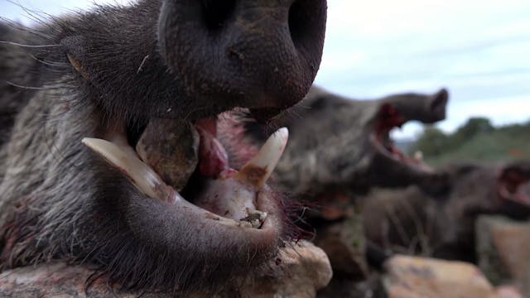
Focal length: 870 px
Input: I need the actual distance from the rock seen at [344, 247] to the spot at [168, 212], not the on-screen one. A rough figure will do.
Output: Around 70cm, point to point.
Input: Depth of the rock seen at [344, 247] from the viewer? A rough figure will do.
Output: Depth: 115cm.
Input: Where along the depth axis is the spot at [28, 138], counting from the camera? A rough figure will do.
Output: Close to 62cm.
Input: What's the distance to the spot at [265, 46] from the camera position? A rough figure will do.
Output: Around 42cm.
